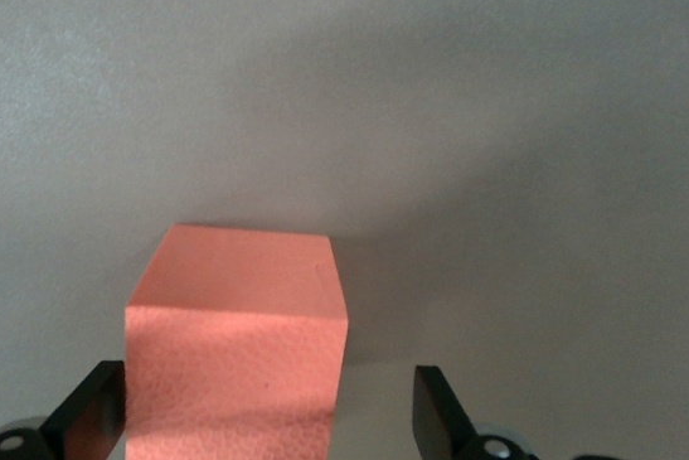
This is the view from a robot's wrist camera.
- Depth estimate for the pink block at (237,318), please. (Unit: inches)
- The depth is 5.1 inches.
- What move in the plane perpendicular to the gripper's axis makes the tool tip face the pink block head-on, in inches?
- The offset is 0.3 inches to the left and 1.4 inches up.
